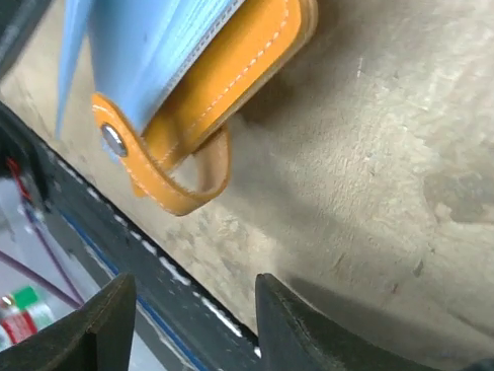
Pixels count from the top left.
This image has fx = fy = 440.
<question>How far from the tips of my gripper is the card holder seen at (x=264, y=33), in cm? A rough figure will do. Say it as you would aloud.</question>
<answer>eight centimetres</answer>
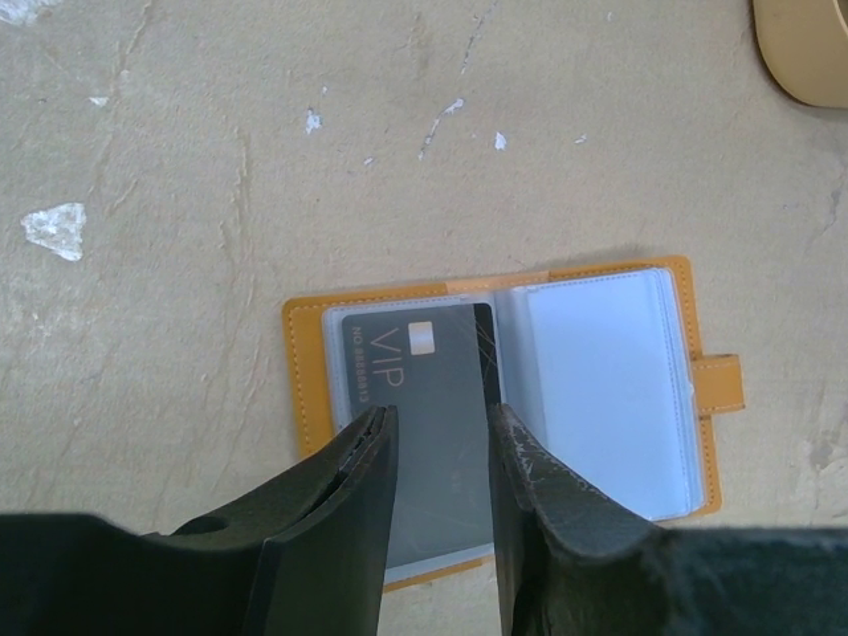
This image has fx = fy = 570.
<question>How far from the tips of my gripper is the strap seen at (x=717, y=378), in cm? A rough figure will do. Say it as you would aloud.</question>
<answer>thirteen centimetres</answer>
